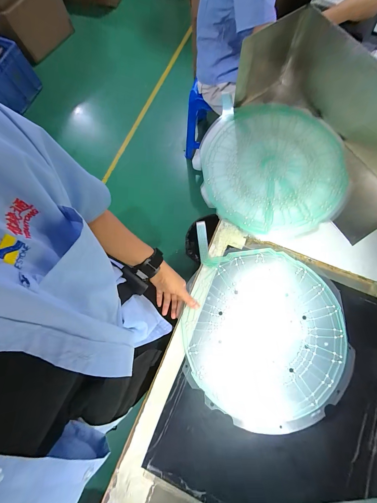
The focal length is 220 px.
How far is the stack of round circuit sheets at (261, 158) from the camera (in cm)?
54.8
